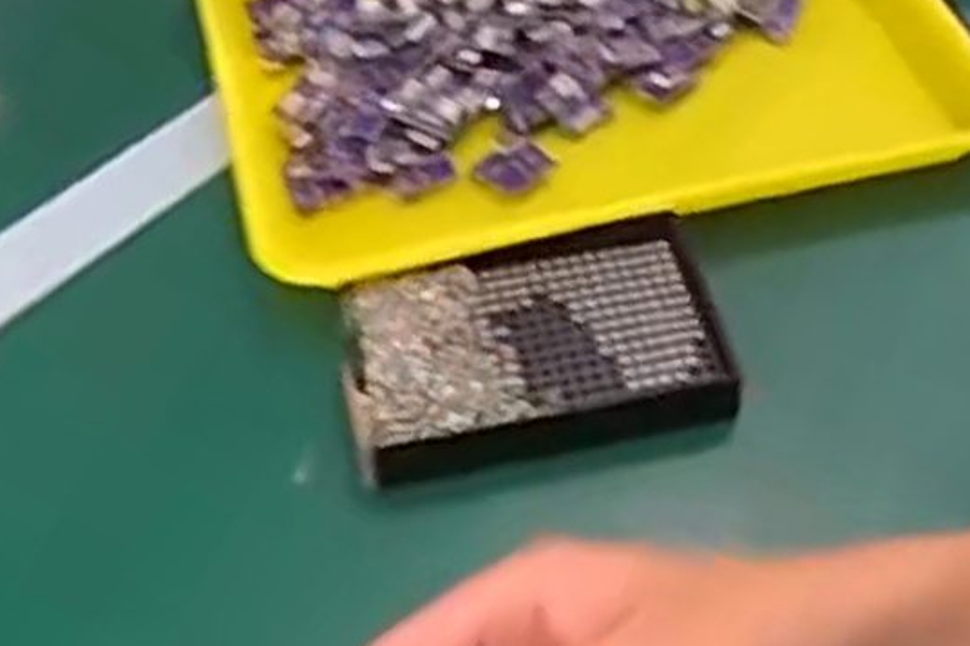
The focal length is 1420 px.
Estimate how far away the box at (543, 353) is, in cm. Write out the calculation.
Edges: (342, 392), (719, 318)
Physical span ≈ 14.6 cm
Span in the image = √((719 - 342)² + (392 - 318)²) = 384 px
Distance = focal length · physical span / span in the image = 1420 · 14.6 / 384 = 54.0 cm
